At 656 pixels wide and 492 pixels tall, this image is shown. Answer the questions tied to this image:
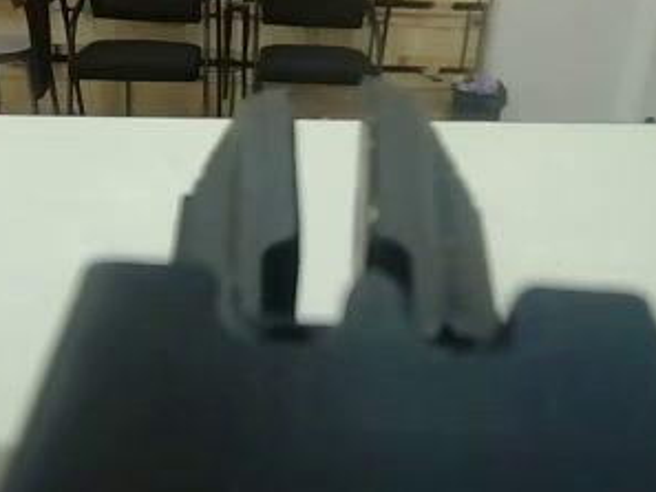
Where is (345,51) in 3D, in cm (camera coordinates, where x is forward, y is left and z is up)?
(236.0, -6.6, 72.4)

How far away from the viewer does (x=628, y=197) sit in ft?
1.714

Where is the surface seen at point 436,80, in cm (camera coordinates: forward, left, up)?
(258.0, -43.9, 67.0)

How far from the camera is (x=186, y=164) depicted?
1.773 ft

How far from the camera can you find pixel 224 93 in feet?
7.924

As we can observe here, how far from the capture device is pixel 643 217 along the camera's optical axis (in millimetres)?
491

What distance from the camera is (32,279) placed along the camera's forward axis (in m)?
0.375

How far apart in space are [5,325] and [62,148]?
10.38 inches

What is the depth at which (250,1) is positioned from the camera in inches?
92.32

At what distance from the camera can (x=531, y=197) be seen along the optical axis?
0.511 metres

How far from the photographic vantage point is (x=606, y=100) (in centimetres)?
243.3

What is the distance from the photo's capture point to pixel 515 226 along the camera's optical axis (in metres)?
0.465

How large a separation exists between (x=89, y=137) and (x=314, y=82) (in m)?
1.650

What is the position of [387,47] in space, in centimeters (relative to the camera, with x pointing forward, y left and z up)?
(252.3, -23.9, 79.2)
